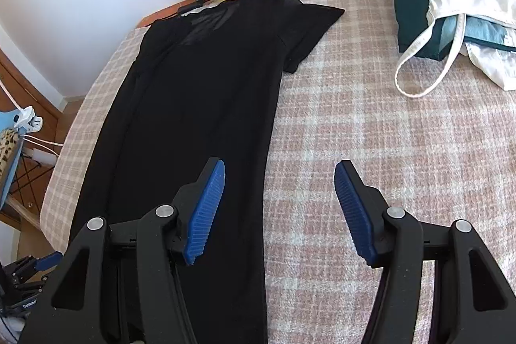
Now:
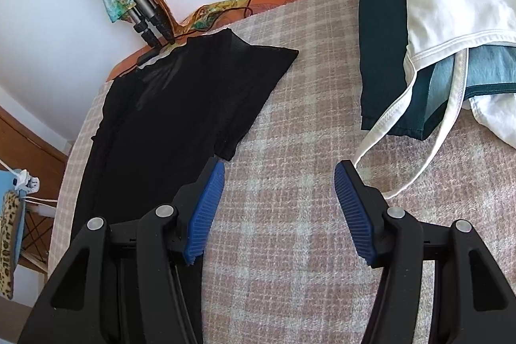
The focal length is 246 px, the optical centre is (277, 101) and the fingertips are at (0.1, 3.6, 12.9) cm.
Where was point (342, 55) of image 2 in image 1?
[377, 17]
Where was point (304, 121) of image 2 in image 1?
[353, 52]
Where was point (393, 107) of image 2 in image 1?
[420, 37]
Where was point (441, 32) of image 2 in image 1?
[450, 2]
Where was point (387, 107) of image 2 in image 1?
[416, 37]
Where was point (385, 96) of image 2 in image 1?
[414, 33]
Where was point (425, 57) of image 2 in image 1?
[440, 12]
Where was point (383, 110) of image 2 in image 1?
[413, 39]
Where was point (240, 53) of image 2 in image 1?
[292, 8]
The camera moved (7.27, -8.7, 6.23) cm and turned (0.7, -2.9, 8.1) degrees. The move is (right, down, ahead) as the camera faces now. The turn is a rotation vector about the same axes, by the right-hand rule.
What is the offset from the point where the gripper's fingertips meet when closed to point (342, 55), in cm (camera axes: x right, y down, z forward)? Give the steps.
Same point in image 1: (377, 17)
Lens distortion: too large to triangulate
Depth ≈ 24.3 cm
Right of the camera ≈ 6.7 cm
Down from the camera ≈ -4.6 cm
From the fingertips = (right, down, depth) - fingertips = (6.7, -4.6, 24.3) - (0.1, 3.6, 12.9) = (6.6, -8.2, 11.4) cm
Between the fingers? no
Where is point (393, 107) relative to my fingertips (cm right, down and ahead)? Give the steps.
Same point in image 1: (420, 37)
Lens distortion: too large to triangulate
Depth ≈ 14.2 cm
Right of the camera ≈ 7.3 cm
Down from the camera ≈ 0.4 cm
From the fingertips = (right, down, depth) - fingertips = (7.3, 0.4, 14.2) - (0.1, 3.6, 12.9) = (7.2, -3.2, 1.3) cm
Between the fingers? no
